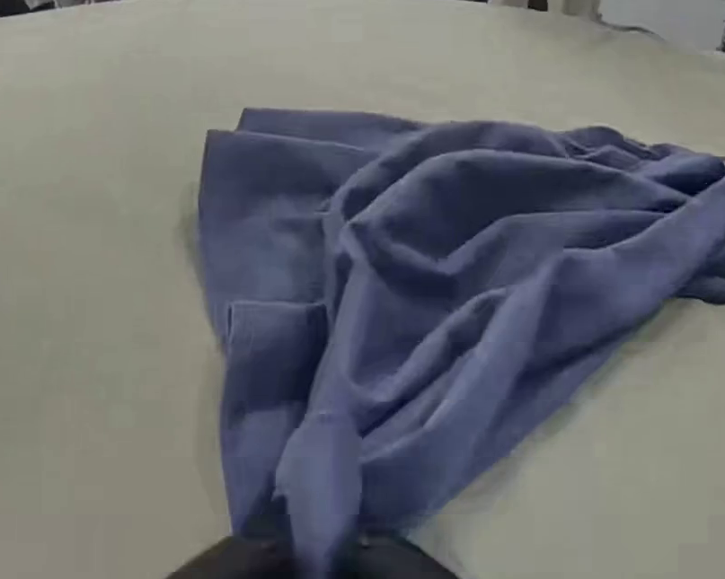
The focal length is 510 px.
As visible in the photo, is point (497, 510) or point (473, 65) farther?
point (473, 65)

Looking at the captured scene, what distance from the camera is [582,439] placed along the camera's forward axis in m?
0.160

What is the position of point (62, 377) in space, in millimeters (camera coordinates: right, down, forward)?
(-106, 32, 160)

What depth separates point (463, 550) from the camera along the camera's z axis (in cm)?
13.2

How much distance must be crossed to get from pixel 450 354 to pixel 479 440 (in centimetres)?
3.2

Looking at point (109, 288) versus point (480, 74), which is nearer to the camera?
point (109, 288)

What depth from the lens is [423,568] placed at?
8.3 cm

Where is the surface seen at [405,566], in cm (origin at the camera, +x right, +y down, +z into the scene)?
(0.9, 5.0, 8.3)

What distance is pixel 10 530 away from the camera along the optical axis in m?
0.114

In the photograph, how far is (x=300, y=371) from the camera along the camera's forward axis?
0.520ft

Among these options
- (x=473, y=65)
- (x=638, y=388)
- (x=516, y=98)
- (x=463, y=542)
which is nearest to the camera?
(x=463, y=542)

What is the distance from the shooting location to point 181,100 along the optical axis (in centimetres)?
36.3

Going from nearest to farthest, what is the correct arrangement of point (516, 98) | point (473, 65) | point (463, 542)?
point (463, 542), point (516, 98), point (473, 65)

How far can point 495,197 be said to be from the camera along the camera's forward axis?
215 millimetres

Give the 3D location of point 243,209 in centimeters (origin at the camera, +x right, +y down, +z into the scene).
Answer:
(-5.2, -3.5, 21.7)

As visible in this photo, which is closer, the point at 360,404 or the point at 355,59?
the point at 360,404

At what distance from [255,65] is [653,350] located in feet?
1.307

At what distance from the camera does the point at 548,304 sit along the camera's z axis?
0.174 meters

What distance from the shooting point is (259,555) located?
8.4 cm

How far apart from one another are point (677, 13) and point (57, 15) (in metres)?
3.321

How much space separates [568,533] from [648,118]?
0.442 m

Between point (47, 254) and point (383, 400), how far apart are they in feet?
0.566

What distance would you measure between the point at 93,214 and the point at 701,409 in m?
0.293
